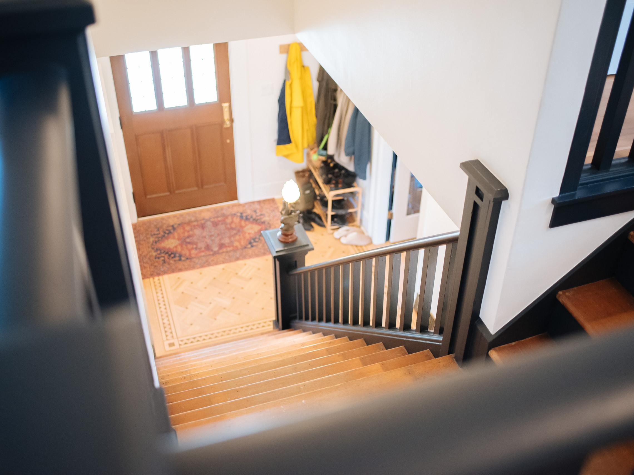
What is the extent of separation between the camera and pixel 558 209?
192 centimetres

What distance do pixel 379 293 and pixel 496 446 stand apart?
10.1ft

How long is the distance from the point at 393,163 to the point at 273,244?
76.4 inches

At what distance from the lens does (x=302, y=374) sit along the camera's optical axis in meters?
2.88

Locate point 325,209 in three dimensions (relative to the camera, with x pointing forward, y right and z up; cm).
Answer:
(611, 9, 30)

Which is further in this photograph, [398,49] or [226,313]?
[226,313]

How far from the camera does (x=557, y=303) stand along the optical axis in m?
2.24

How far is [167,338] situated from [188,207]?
197 centimetres

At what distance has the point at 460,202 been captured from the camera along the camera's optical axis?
7.51 ft

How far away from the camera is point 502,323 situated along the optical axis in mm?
2242

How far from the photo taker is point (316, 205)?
20.6 ft

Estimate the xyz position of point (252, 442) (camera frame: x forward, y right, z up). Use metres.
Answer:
(0.23, -0.03, -0.08)

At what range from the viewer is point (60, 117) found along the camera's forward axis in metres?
0.55

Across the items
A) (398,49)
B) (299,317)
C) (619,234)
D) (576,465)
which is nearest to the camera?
(576,465)

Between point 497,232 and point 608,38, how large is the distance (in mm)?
718

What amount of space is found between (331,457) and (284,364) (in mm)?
2972

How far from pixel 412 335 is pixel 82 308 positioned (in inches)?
105

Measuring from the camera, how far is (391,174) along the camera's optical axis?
18.0 feet

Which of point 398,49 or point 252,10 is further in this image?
point 252,10

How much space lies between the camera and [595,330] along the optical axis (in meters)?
2.06

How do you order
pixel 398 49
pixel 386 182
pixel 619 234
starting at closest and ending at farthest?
pixel 619 234, pixel 398 49, pixel 386 182

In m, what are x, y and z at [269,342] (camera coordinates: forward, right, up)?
(4.01, -0.33, -0.72)

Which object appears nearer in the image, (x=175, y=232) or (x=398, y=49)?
(x=398, y=49)
